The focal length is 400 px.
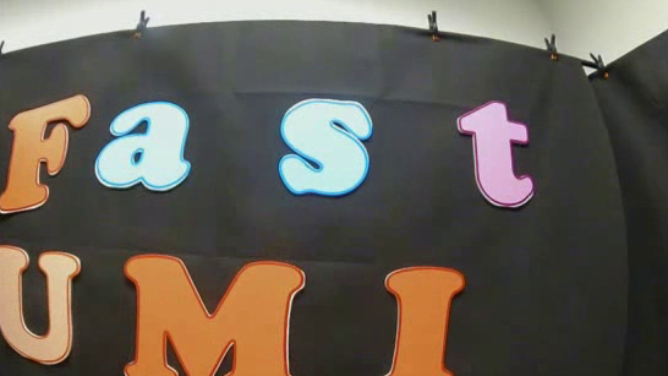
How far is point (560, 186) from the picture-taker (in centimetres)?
90.4

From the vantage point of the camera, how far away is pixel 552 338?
2.518ft

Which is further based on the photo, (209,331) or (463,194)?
(463,194)

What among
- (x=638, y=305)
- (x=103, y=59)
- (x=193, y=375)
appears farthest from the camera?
(x=103, y=59)

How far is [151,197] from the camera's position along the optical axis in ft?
2.702

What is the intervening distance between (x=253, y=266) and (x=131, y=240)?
0.283 metres

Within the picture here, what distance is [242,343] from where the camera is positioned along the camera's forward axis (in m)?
0.721

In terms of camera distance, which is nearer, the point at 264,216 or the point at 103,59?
the point at 264,216

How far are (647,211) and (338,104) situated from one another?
0.866 meters

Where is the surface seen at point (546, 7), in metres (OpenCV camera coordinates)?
(1.275, -1.271, 1.935)

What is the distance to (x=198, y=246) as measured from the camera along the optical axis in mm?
790

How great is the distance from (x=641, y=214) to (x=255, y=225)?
984mm

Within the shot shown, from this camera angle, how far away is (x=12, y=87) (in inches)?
36.83

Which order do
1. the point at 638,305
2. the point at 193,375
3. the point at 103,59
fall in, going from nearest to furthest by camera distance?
the point at 193,375
the point at 638,305
the point at 103,59

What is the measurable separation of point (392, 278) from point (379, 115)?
0.429 m

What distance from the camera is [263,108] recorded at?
91.8 centimetres

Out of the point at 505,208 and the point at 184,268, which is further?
the point at 505,208

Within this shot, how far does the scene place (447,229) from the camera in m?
0.842

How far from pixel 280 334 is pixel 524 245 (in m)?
0.584

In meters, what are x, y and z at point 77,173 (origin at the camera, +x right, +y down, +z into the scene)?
(-0.620, -0.059, 0.839)

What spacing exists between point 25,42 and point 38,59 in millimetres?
276

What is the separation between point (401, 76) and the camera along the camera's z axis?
0.984 meters

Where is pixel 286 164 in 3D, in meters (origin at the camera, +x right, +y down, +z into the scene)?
(-0.101, -0.059, 0.868)
